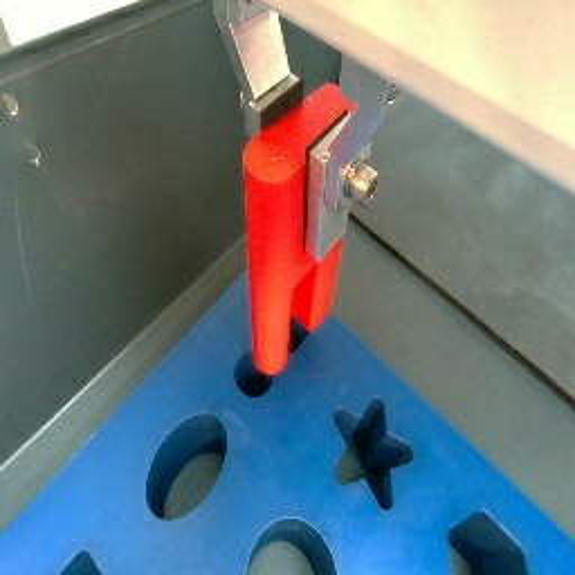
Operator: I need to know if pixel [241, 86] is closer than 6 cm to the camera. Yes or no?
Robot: no
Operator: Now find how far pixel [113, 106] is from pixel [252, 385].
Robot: 15.2 cm
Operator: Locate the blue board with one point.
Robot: [448, 450]
